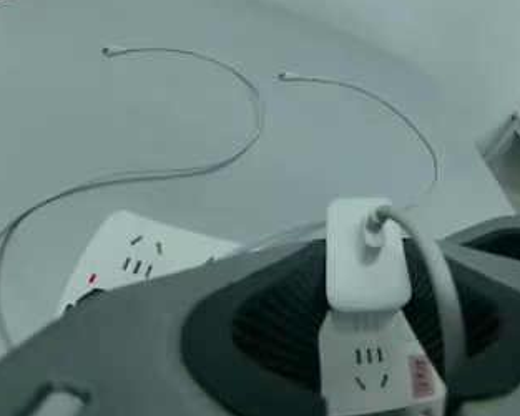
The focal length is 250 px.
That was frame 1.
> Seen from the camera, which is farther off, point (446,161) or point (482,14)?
Point (482,14).
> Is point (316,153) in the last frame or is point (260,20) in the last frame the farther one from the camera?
Point (260,20) in the last frame.
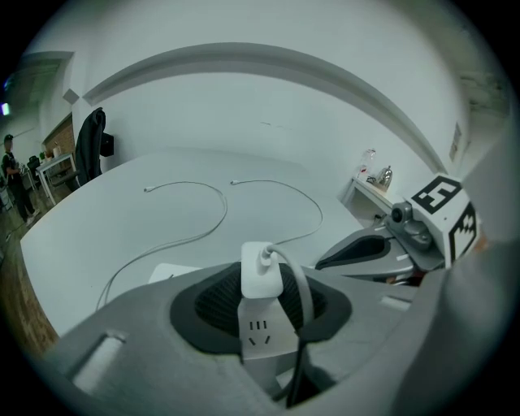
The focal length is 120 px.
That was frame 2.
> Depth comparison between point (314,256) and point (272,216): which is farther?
Point (272,216).
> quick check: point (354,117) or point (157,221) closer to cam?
Point (157,221).
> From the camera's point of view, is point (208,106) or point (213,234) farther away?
Point (208,106).
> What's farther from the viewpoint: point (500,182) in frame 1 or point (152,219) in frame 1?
Point (500,182) in frame 1.
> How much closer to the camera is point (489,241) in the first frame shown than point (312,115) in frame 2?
24.4 inches.
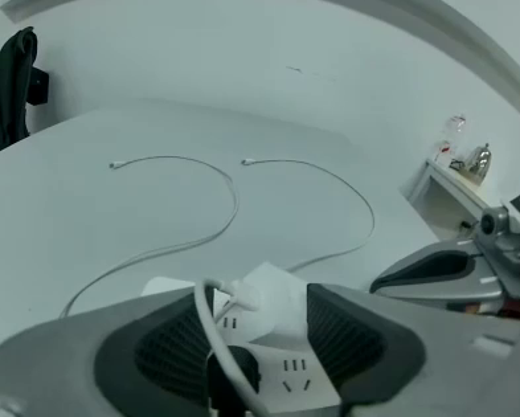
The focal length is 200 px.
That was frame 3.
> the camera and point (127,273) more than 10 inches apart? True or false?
False.
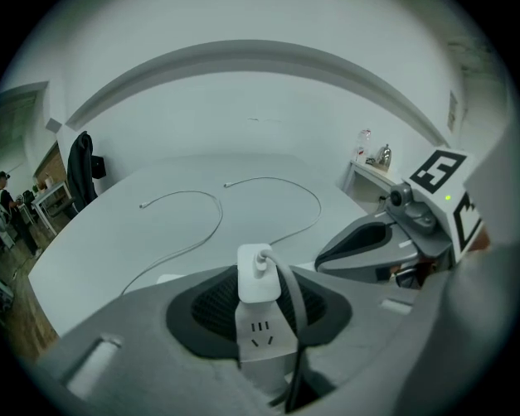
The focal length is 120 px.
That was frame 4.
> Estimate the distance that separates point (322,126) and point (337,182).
21.2 inches.
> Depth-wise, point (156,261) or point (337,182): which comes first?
Point (156,261).
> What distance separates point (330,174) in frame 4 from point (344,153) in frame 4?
9.0 inches.
